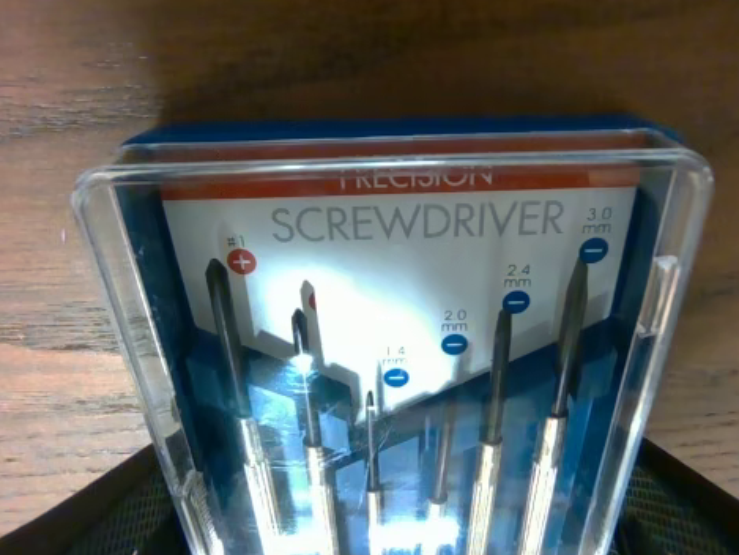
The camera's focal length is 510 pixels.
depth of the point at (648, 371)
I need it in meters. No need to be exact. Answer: 0.08 m
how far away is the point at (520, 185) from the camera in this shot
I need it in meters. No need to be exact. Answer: 0.07 m
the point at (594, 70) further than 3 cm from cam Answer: yes
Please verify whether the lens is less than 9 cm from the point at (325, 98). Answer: yes
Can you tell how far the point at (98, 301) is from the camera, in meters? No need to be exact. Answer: 0.09 m
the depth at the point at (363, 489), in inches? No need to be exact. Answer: 4 in
